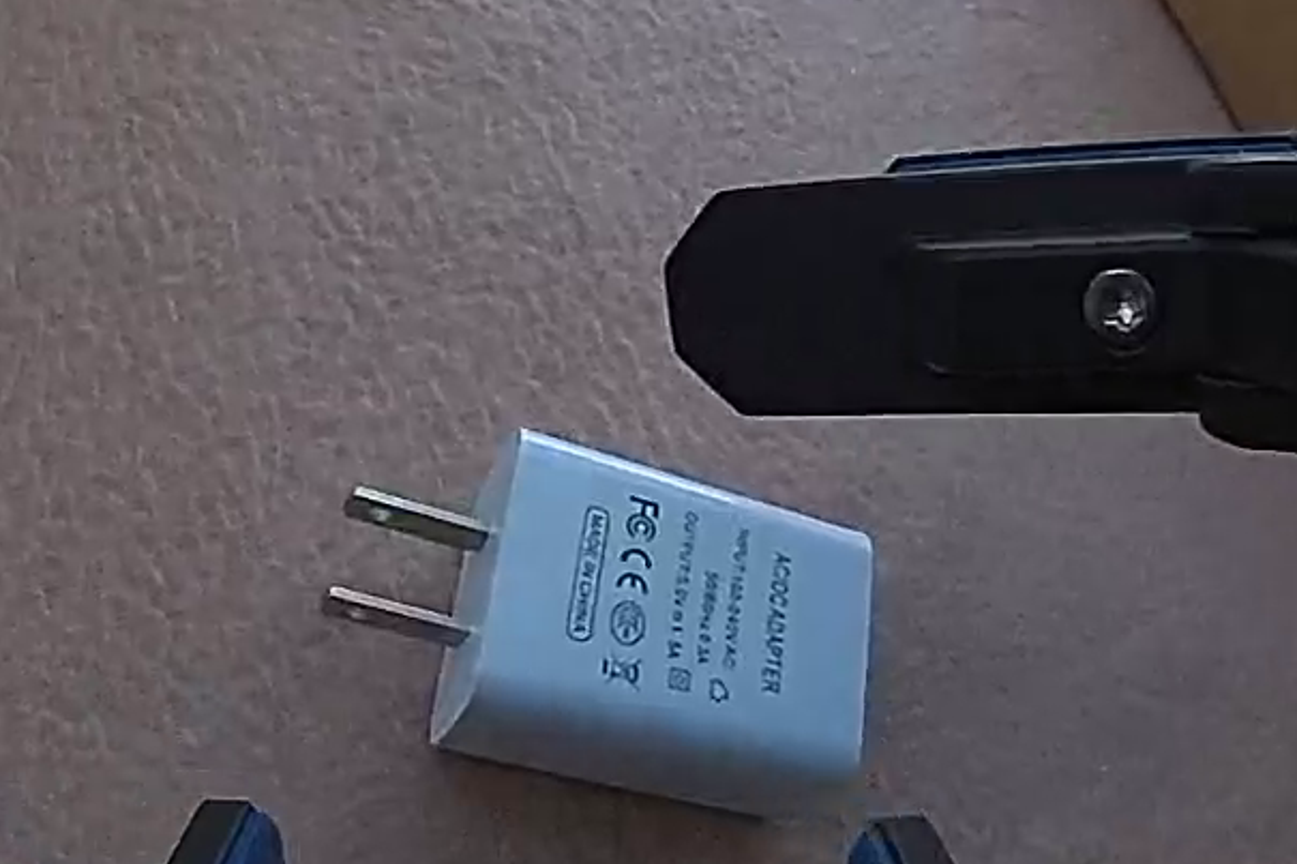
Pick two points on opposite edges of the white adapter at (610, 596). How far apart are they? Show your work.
True size: about 3.7 cm
Opposite edges: (572, 777), (639, 465)
Size in pixels = sqrt((639 - 572)^2 + (777 - 465)^2) = 319 px
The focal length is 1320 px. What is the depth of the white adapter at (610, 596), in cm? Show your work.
Distance = focal length * true size / size in pixels = 1320 * 3.7 / 319 = 15.3 cm
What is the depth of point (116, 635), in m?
0.15
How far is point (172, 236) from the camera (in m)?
0.17
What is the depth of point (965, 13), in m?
0.25
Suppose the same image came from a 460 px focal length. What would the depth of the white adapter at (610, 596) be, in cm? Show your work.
Distance = focal length * true size / size in pixels = 460 * 3.7 / 319 = 5.3 cm
